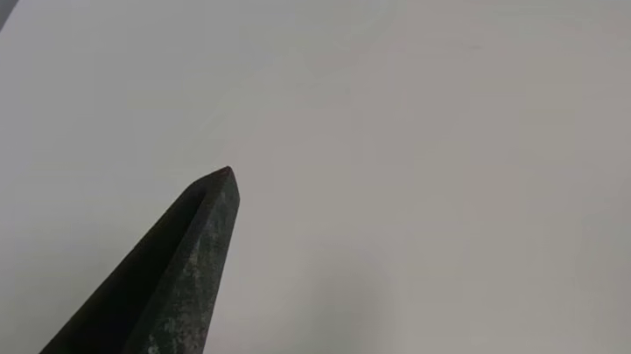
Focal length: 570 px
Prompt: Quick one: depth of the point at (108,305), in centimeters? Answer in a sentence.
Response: The camera sees the point at (108,305) at a depth of 8.7 cm.

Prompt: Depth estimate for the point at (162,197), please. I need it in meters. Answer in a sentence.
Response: The estimated depth of the point at (162,197) from the camera is 0.287 m.

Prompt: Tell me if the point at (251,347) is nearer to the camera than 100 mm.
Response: No.

